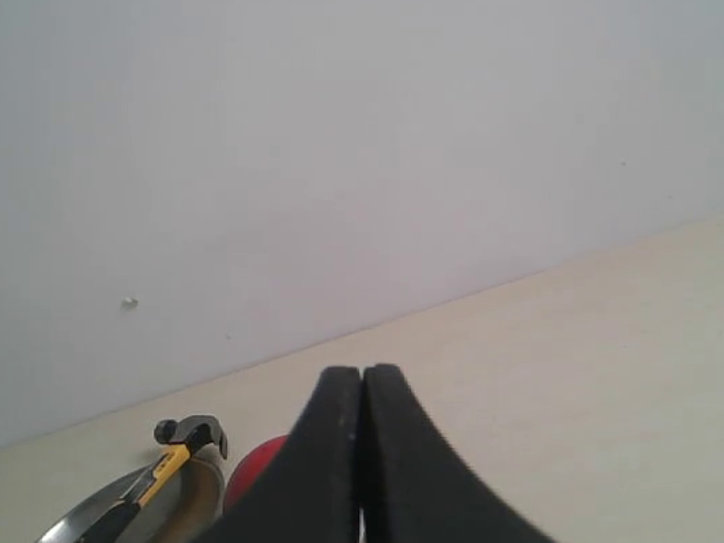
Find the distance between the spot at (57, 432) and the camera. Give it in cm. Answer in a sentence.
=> The camera is separated from the spot at (57, 432) by 82.0 centimeters.
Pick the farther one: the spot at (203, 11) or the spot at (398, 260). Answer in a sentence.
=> Between the spot at (203, 11) and the spot at (398, 260), the one lying at greater depth is the spot at (398, 260).
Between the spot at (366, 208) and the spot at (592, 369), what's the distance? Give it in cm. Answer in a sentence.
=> The spot at (366, 208) and the spot at (592, 369) are 27.6 centimeters apart.
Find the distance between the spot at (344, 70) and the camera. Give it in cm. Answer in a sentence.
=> The distance between the lens and the spot at (344, 70) is 62.5 centimeters.
